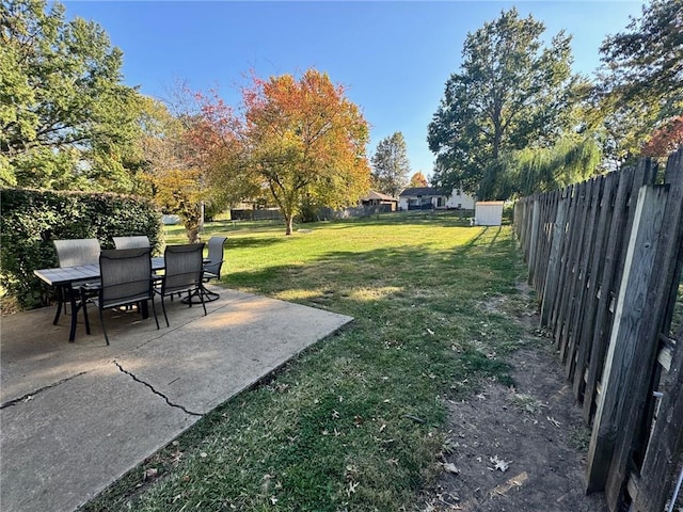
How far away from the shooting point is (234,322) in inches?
156

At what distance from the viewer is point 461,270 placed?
697cm

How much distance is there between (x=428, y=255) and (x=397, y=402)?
7128mm

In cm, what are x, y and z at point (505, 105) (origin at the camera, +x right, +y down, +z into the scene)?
(1544, -1423, 2750)

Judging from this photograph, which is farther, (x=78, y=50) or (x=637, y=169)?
(x=78, y=50)

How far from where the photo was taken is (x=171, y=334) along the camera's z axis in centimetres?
359

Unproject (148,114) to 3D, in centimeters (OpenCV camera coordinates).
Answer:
(-1179, -865, 1786)

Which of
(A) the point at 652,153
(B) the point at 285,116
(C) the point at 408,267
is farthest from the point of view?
(A) the point at 652,153

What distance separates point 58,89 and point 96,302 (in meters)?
14.6

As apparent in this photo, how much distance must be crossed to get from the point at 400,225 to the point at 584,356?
19116mm

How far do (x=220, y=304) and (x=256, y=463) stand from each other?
328 centimetres

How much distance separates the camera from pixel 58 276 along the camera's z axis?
3.46 metres

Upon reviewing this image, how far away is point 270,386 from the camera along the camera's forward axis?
2607 millimetres

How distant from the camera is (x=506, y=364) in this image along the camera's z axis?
9.70 feet

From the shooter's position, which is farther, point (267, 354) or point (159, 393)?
point (267, 354)

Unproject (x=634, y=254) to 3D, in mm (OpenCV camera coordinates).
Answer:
(1389, -8, 1384)

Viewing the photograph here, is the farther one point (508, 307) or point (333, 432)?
point (508, 307)

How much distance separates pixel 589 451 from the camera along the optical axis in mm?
1654

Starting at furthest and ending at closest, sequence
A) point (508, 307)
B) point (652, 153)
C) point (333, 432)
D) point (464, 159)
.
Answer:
1. point (464, 159)
2. point (652, 153)
3. point (508, 307)
4. point (333, 432)

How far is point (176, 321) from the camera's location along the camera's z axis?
4.00 meters

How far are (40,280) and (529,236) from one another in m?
9.72

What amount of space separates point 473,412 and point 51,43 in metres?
19.5

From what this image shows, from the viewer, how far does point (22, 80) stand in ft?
35.8
